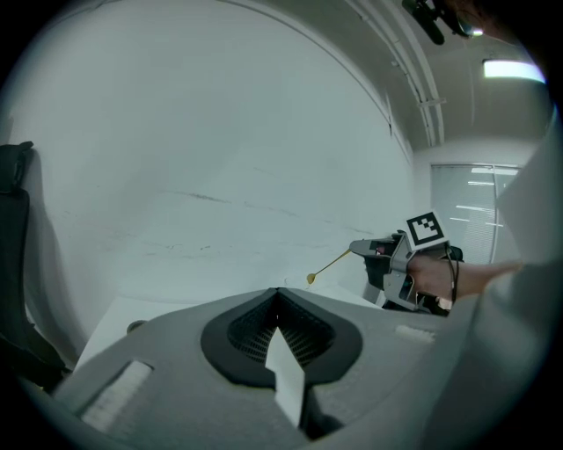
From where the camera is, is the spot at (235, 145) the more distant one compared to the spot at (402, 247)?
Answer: yes
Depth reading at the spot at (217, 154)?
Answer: 0.320 m
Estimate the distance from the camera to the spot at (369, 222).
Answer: 0.755 m
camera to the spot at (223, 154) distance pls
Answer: 0.327 m
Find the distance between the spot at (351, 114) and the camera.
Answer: 0.579 m
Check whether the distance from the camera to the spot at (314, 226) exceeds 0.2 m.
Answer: yes
